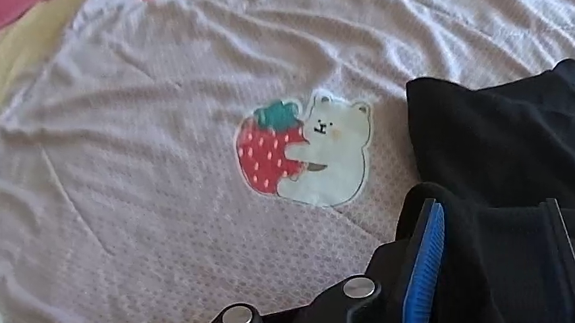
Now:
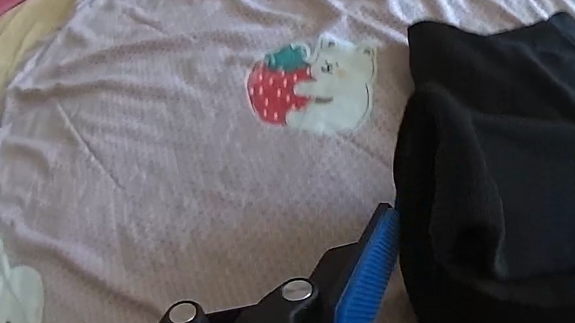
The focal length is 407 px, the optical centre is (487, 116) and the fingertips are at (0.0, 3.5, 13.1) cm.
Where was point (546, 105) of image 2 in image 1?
[554, 178]
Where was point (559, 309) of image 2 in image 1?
out of view
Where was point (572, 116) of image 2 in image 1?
out of view
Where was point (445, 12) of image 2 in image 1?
[446, 60]
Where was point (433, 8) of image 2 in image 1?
[434, 56]
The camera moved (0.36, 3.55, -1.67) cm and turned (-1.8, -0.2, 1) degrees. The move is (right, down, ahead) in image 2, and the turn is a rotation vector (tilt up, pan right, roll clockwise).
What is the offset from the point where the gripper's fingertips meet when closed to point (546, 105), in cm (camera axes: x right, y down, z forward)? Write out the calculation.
Match in image 1: (554, 178)
Lens distortion: small
With the camera's turn undone = (554, 178) rotated by (1.8, 0.2, -1) degrees = (556, 164)
Shift in y = 164 − 105 = 59 px
Pixels from centre = 164 − 116 = 48 px
Depth = (focal length × move down − pixels from centre × move ahead) / shift = (407 × 3.55 − 48 × (-1.67)) / 59 = (1444.85 − (-80.16)) / 59 = 1525.01 / 59 = 25.8 cm
Right of the camera = (x − centre x) × depth / focal length = (546 − 487) × 25.8 / 407 = 3.7 cm
Down from the camera = (y − centre y) × depth / focal length = (105 − 116) × 25.8 / 407 = -0.7 cm
Offset = (right, down, depth) − fingertips = (3.7, -0.7, 25.8) − (0.0, 3.5, 13.1) = (3.7, -4.2, 12.7) cm
Between the fingers? no
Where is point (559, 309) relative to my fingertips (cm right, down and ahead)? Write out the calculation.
Match in image 1: out of view, so can't triangulate
Estimated depth ≈ 15.2 cm
Right of the camera ≈ 3.0 cm
Down from the camera ≈ 8.0 cm
Offset = (right, down, depth) − fingertips = (3.0, 8.0, 15.2) − (0.0, 3.5, 13.1) = (3.0, 4.5, 2.1) cm
Between the fingers? no
